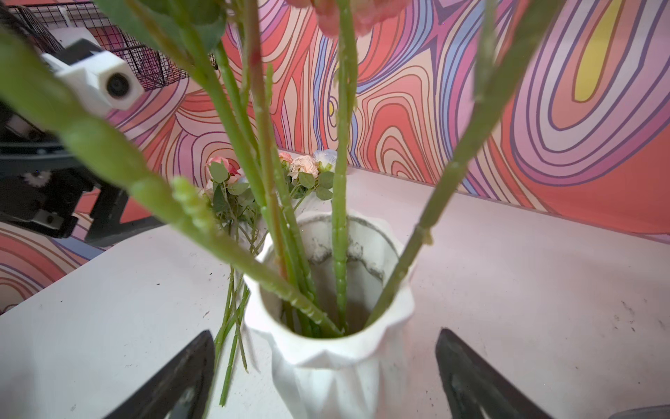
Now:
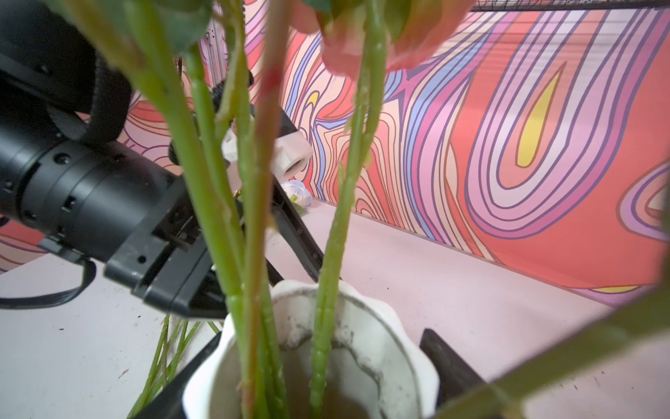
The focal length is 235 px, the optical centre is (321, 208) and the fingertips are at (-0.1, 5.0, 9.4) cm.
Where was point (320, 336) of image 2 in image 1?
[337, 250]
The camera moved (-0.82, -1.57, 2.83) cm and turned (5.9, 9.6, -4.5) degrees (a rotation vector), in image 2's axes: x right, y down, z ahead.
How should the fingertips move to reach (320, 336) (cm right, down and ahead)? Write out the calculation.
Match in image 1: (337, 250)
Lens distortion: small
With the camera's turn undone = (337, 250) rotated by (-5.9, -9.6, 4.5) degrees = (293, 275)
Disparity in y = 275 - 336 = -61 px
Pixels from centre = 275 - 208 = 67 px
Depth = (focal length · move down - pixels from centre · move ahead) / disparity = (235 · (-1.57) - 67 · 2.83) / (-61) = (-368.95 - 189.61) / (-61) = -558.56 / (-61) = 9.2 cm
Right of the camera ≈ 0.0 cm
Down from the camera ≈ 4.7 cm
Offset = (right, down, depth) - fingertips = (0.0, 4.7, 9.2) - (-0.1, 5.0, 9.4) = (0.1, -0.3, -0.2) cm
Between the fingers? yes
